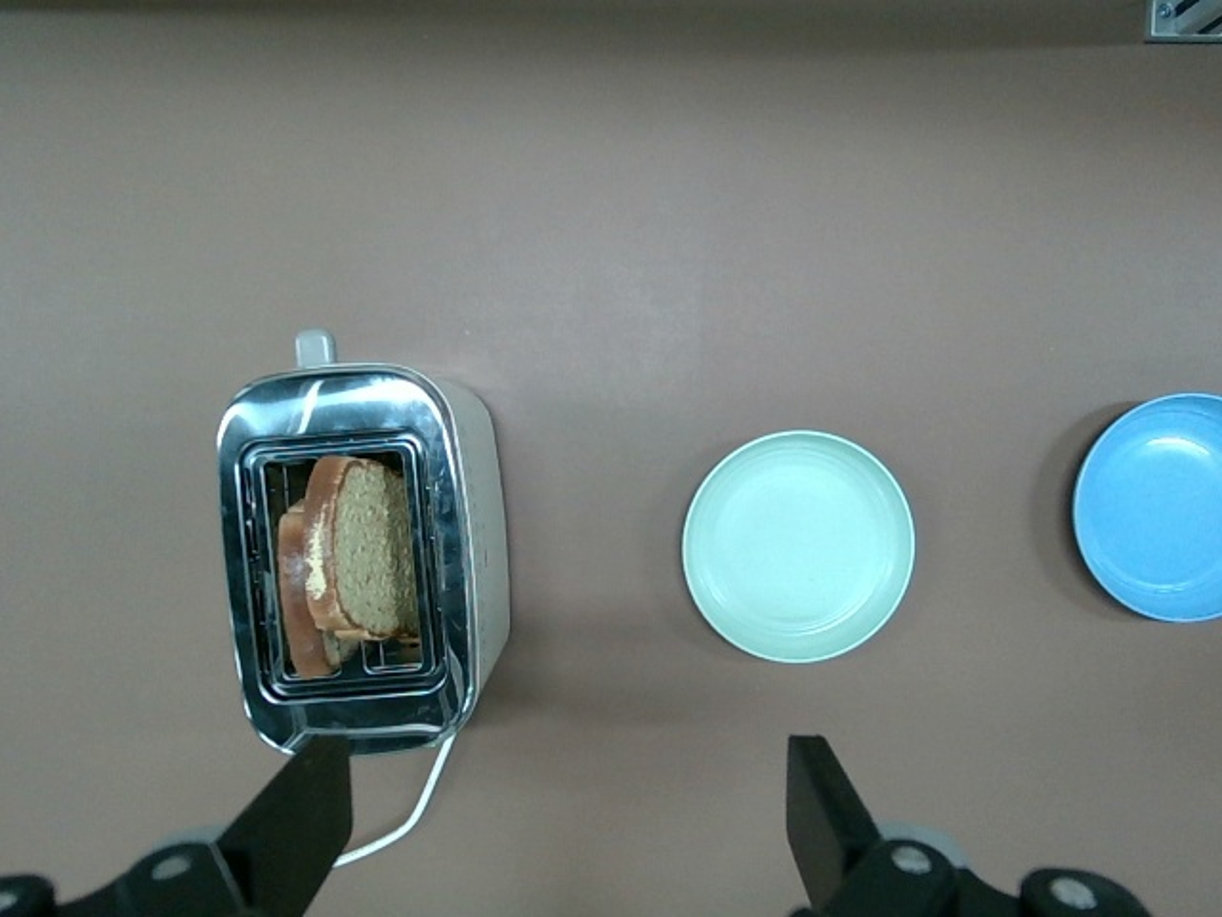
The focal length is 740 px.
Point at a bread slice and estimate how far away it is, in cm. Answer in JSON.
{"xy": [358, 520], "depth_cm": 43.5}
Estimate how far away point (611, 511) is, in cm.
64.9
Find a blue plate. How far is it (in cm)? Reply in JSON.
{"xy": [1148, 497], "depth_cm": 64.6}
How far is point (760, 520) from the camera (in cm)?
64.5
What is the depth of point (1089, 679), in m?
0.66
